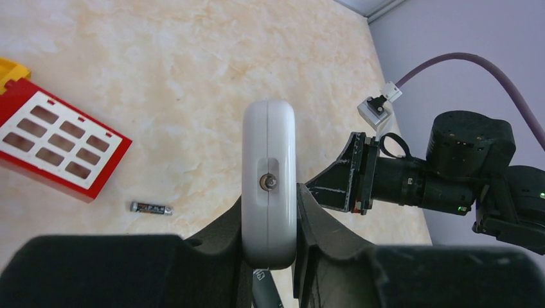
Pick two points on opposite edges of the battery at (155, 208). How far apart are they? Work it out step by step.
Actual size ≈ 4.1 cm
Edge pixels: (131, 206), (172, 210)
Apparent size = √((172 − 131)² + (210 − 206)²) = 41 px
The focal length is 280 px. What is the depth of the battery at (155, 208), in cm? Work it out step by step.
Depth = focal length × actual size ÷ apparent size = 280 × 4.1 ÷ 41 = 28.0 cm
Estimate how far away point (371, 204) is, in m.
0.35
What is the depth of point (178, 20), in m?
0.38
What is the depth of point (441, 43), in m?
0.75
